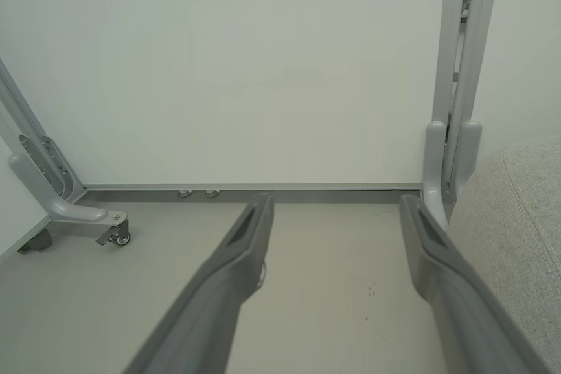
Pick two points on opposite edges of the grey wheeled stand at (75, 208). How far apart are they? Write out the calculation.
True span ≈ 29.7 cm
Edges: (14, 172), (129, 240)
Span in the image = sqrt((129 - 14)^2 + (240 - 172)^2) = 134 px
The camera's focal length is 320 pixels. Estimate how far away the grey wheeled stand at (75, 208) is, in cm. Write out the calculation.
Depth = focal length * true span / span in the image = 320 * 29.7 / 134 = 70.9 cm
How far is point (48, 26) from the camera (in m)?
0.638
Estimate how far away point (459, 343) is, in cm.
6.4
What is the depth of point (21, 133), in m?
0.743
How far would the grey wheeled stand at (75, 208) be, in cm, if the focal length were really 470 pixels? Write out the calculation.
Depth = focal length * true span / span in the image = 470 * 29.7 / 134 = 104.2 cm
